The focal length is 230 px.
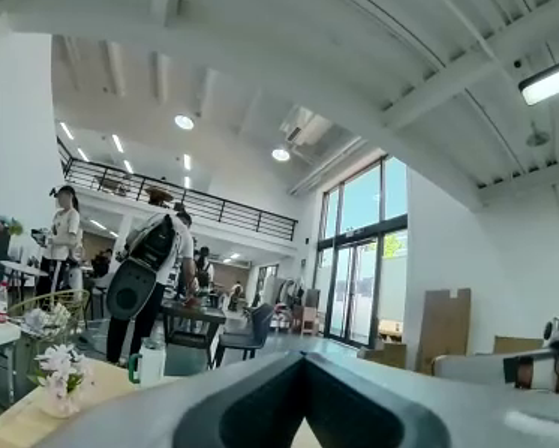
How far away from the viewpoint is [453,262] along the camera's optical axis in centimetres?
257.1

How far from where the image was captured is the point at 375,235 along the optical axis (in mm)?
4515

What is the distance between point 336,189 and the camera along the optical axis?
21.288 ft

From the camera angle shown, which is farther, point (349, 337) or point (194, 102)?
point (194, 102)

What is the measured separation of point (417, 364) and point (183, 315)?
2.921 meters

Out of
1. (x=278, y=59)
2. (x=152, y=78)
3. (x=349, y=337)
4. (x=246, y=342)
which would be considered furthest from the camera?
(x=152, y=78)

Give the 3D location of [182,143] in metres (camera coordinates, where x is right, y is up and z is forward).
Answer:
(-3.131, 2.610, 6.887)

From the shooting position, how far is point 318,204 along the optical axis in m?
6.833

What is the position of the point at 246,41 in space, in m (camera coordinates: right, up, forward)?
(-0.249, 1.281, 1.363)

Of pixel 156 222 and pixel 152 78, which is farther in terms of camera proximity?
pixel 152 78

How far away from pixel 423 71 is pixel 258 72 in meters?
1.171

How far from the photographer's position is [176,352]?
8.135 feet

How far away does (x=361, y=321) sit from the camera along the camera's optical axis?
13.987 feet

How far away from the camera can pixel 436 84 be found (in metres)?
1.259

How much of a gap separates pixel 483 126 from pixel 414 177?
7.051 feet

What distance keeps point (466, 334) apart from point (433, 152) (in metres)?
2.118

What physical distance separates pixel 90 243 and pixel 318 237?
7.520 m

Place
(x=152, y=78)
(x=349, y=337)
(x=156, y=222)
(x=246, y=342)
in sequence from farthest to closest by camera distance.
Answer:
1. (x=152, y=78)
2. (x=349, y=337)
3. (x=246, y=342)
4. (x=156, y=222)

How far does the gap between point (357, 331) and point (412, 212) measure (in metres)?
2.708

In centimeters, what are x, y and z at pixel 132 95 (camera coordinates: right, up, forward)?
(-477.8, 420.3, 625.1)

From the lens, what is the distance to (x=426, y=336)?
2.403 metres

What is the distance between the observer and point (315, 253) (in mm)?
6391

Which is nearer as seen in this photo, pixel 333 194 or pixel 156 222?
pixel 156 222
